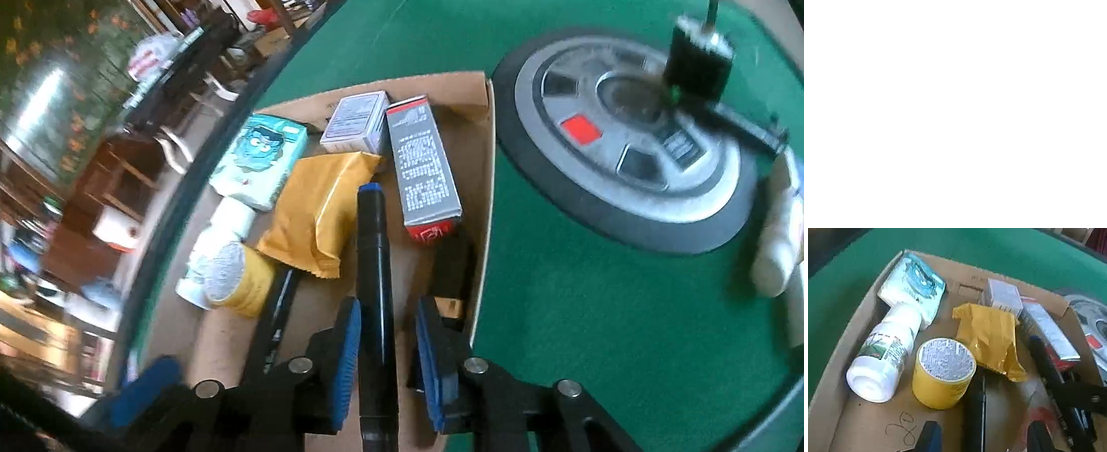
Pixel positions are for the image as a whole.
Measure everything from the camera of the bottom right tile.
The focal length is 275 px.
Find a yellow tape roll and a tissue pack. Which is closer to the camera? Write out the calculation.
Yellow tape roll: pixel (942, 373), depth ≈ 16.3 cm
Tissue pack: pixel (916, 286), depth ≈ 22.0 cm
Depths: 16.3 < 22.0
Closer: yellow tape roll
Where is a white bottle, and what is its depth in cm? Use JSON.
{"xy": [886, 353], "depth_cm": 16.0}
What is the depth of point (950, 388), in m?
0.164
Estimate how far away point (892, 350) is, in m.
0.165
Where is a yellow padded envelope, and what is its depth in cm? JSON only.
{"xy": [992, 337], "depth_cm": 21.0}
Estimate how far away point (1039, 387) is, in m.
0.224
